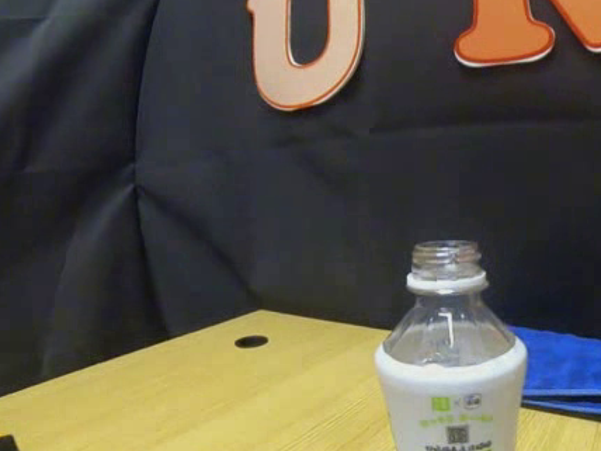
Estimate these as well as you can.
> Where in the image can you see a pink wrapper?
I can't spot any pink wrapper.
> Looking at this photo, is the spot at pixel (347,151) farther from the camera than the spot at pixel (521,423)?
yep
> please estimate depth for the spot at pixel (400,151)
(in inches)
21.7 inches, roughly.
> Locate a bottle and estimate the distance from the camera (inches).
(454,429), 5.2 inches
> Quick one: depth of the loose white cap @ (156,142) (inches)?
I don't see the loose white cap anywhere in the frame.
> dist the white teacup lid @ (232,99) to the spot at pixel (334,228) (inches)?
I can't see the white teacup lid here.
